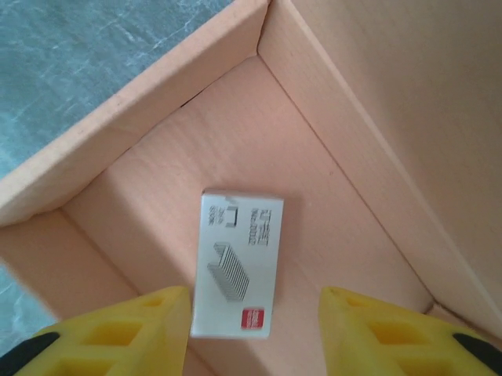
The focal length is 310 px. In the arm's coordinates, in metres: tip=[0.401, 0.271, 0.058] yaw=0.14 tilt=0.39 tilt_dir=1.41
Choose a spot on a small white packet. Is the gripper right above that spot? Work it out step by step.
Small white packet: at (239, 267)
Going straight down, the gripper lands at: (248, 274)
Gap right in the image ≈ -0.003 m
Gap up in the image ≈ 0.002 m
Image right, in the arm's axes = (cos(yaw), sin(yaw)) = (cos(0.14), sin(0.14)) = (0.990, 0.140)
Image up, in the arm's axes = (-sin(yaw), cos(yaw)) = (-0.140, 0.990)
Move = gap right × image right + gap up × image up = -0.003 × (0.990, 0.140) + 0.002 × (-0.140, 0.990) = (-0.003, 0.002) m
Target = tip + move = (0.401, 0.271) + (-0.003, 0.002) = (0.398, 0.273) m
Length of the move = √((-0.003)² + 0.002²) = 0.004 m
Lined up (within 0.02 m)? 0.004 < 0.02, so yes
